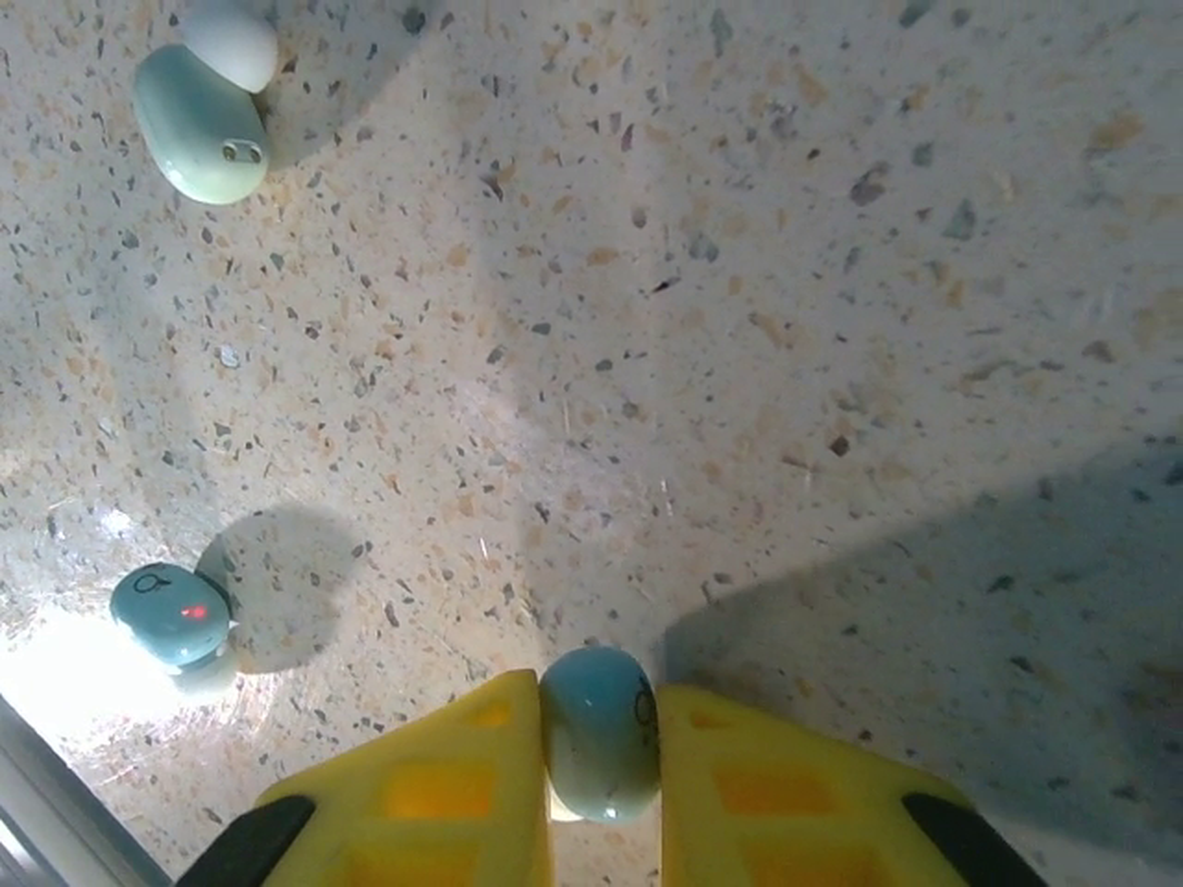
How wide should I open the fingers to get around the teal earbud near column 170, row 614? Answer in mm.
about 21 mm
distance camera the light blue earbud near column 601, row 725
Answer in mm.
about 85 mm
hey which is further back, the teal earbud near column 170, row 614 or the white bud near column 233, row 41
the teal earbud
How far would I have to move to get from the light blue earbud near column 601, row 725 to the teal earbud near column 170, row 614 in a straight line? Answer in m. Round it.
about 0.09 m
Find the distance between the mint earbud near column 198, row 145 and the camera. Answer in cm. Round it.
about 10 cm
